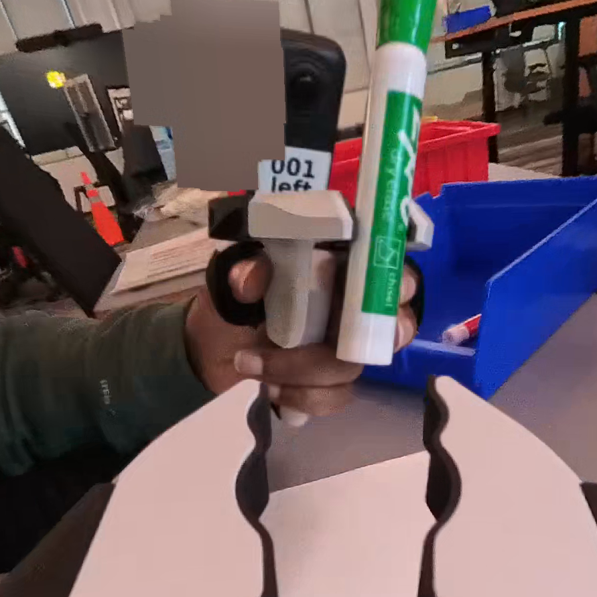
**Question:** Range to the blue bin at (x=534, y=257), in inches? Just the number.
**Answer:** 15.9

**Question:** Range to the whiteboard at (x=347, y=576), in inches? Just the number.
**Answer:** 10.6

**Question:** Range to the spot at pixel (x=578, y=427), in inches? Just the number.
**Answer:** 13.6

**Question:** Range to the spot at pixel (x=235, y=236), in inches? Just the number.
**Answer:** 9.9

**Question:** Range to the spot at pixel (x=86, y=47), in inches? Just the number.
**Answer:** 225.8

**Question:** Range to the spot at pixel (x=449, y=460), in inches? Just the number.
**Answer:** 3.6

